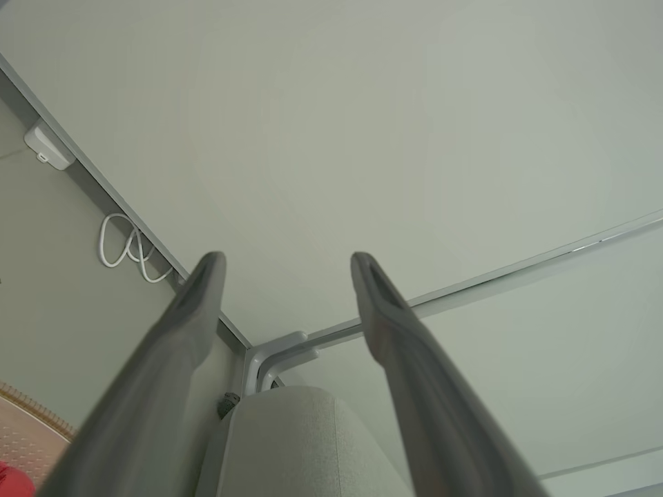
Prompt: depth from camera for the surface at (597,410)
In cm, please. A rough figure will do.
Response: about 123 centimetres

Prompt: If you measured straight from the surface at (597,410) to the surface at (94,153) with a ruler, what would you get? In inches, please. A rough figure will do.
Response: about 67 inches

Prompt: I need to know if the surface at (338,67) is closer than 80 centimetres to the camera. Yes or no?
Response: yes

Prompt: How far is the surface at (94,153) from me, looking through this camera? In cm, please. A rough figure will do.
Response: about 64 centimetres

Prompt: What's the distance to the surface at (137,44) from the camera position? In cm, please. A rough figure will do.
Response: about 54 centimetres

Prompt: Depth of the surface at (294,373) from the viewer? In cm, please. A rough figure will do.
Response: about 106 centimetres

